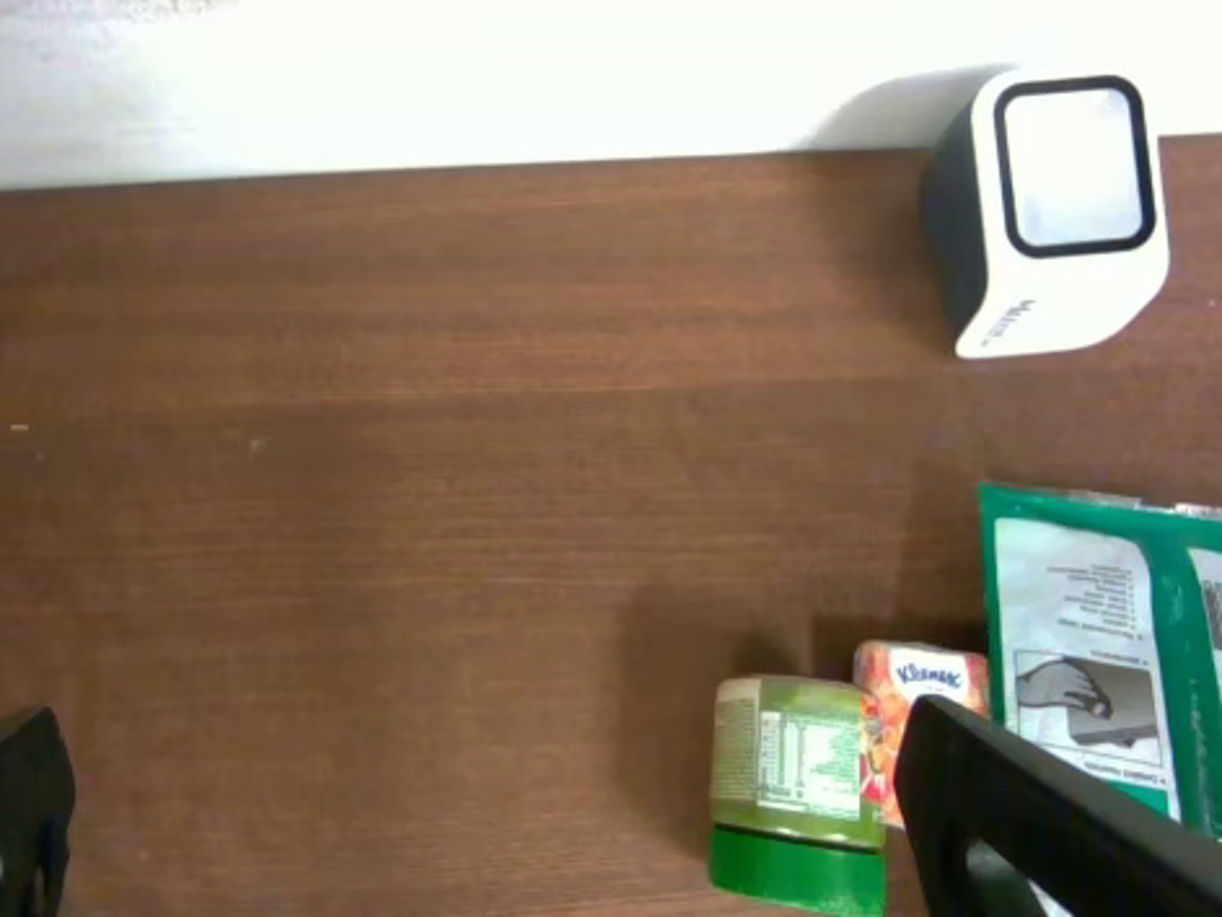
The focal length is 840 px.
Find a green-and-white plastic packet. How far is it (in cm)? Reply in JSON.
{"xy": [1150, 630], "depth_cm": 35.4}
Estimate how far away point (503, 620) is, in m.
0.406
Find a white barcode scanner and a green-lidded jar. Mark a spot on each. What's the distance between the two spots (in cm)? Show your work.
White barcode scanner: pixel (1042, 203), depth ≈ 39.9 cm
Green-lidded jar: pixel (793, 799), depth ≈ 31.8 cm
Gap across the image ≈ 29.2 cm
Depth gap = 39.9 - 31.8 = 8.1 cm
Total distance = sqrt(gap across the image^2 + depth gap^2) = sqrt(29.2^2 + 8.1^2) = 30.3 cm
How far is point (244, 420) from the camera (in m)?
0.444
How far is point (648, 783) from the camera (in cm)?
38.0
